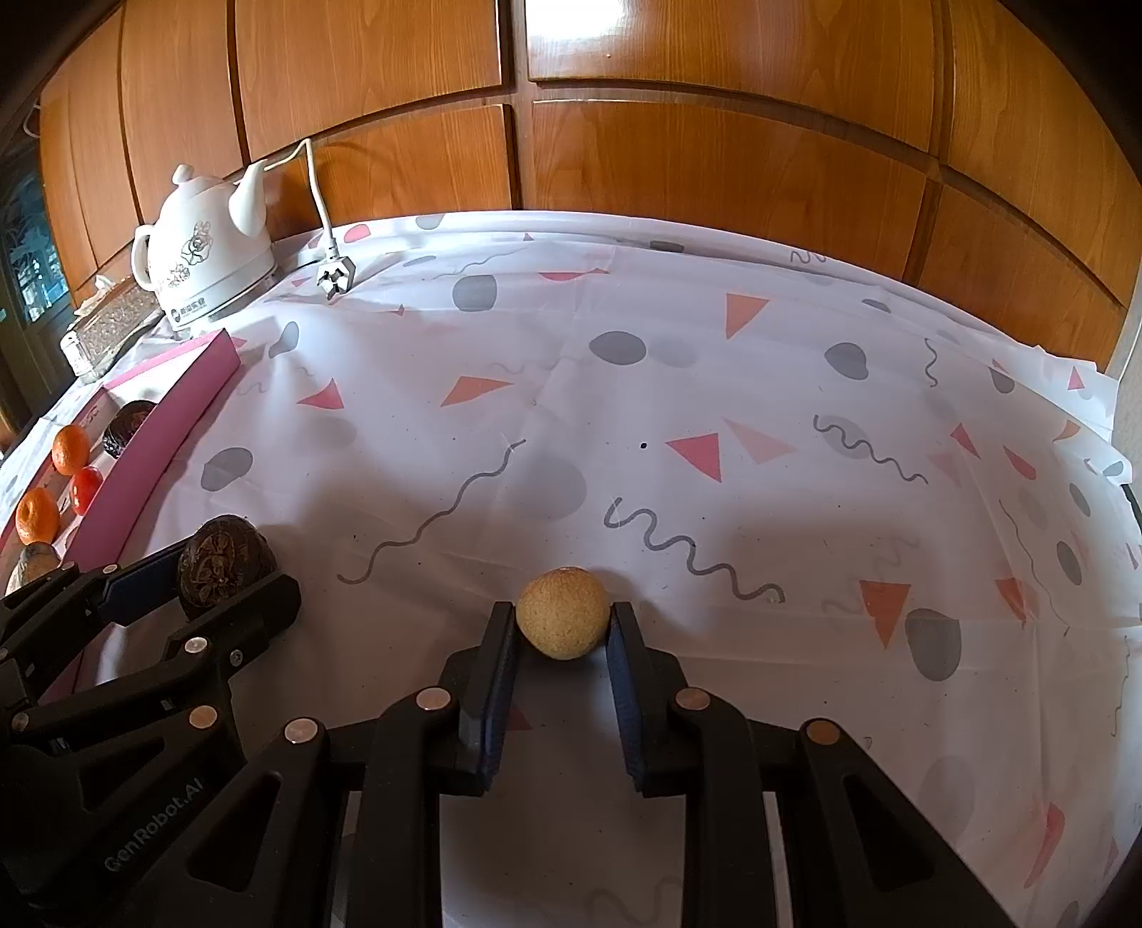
Give your best guess for how wide the small tan round fruit @ [561, 610] is. -> I'd put it at 0.9 inches.
How far away does the small tan round fruit @ [561, 610] sit from the point where this was shot? -> It's 4.3 inches away.
